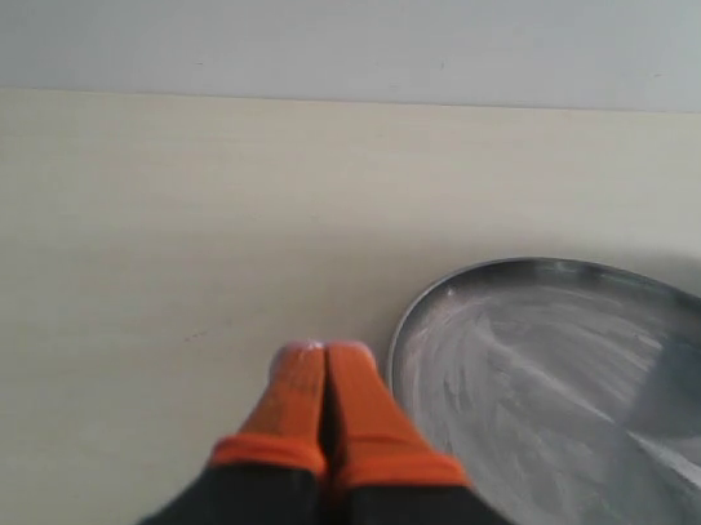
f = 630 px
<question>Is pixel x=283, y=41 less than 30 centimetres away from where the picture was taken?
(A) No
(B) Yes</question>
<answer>A</answer>
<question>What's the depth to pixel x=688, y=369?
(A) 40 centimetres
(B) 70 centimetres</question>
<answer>A</answer>
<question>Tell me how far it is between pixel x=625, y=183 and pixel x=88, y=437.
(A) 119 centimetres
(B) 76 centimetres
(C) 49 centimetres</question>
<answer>C</answer>
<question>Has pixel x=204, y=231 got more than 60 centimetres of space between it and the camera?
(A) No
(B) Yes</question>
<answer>A</answer>
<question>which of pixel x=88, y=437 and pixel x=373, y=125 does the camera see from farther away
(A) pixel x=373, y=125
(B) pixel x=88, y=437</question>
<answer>A</answer>
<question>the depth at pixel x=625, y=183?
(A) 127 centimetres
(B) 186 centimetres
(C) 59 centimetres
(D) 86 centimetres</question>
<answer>C</answer>
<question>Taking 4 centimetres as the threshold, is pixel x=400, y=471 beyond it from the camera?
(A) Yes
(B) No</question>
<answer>A</answer>
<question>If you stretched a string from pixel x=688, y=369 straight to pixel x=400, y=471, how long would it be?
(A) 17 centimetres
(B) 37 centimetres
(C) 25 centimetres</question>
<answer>B</answer>
